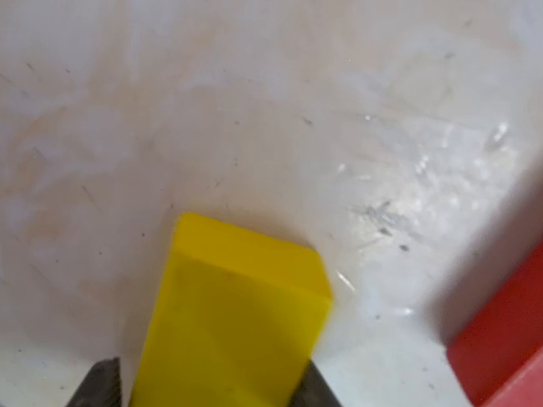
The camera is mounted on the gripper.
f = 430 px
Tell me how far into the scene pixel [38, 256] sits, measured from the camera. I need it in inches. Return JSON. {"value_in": 3.5}
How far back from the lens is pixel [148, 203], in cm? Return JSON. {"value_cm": 8.5}
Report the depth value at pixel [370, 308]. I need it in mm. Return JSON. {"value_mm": 99}
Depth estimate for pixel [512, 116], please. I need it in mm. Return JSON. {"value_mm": 83}
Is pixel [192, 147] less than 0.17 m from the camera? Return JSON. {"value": true}
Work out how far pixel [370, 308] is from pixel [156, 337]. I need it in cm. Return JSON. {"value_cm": 4.5}
